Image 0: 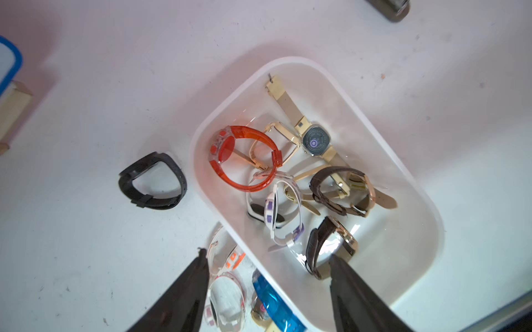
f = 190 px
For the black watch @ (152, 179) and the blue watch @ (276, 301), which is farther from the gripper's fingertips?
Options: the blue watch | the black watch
the black watch
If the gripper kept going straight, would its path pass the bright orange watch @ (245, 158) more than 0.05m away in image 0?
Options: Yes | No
No
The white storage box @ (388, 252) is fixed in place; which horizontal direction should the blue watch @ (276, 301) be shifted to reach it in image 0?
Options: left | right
right
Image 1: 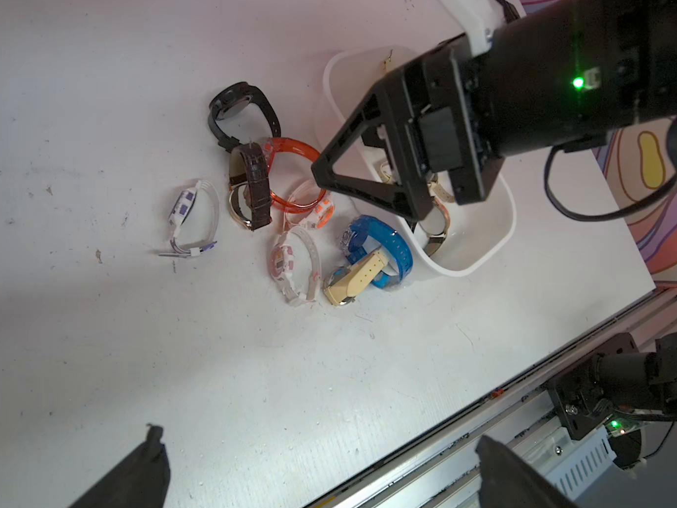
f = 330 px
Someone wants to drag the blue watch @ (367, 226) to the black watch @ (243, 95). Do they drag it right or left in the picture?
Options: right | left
left
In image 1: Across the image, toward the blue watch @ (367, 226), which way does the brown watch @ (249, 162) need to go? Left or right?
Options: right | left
right
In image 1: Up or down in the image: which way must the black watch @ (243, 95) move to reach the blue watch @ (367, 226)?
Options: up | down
down
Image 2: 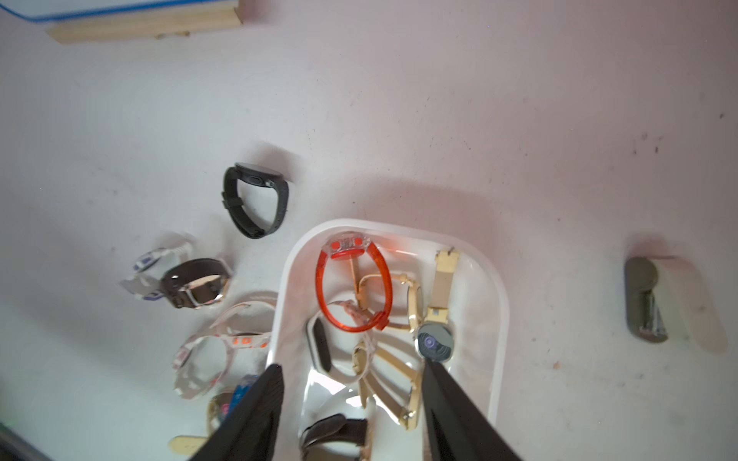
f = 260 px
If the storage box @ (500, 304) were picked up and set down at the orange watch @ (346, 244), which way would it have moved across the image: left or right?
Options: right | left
left
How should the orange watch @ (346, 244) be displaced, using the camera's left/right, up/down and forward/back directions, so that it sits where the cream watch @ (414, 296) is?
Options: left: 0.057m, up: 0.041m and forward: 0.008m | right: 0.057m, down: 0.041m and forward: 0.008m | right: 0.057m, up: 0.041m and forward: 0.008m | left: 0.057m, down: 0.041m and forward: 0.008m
right: 0.057m, down: 0.041m and forward: 0.008m
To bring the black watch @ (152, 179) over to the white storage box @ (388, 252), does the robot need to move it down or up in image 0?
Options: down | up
down
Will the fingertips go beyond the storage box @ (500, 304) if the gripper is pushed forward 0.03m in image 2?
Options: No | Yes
No
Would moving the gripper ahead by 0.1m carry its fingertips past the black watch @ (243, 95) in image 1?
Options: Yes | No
No
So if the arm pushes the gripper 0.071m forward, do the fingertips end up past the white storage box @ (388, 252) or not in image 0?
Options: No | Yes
No
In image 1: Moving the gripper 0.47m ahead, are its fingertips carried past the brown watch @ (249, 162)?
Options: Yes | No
Yes
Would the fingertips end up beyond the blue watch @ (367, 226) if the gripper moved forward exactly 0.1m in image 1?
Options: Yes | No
No
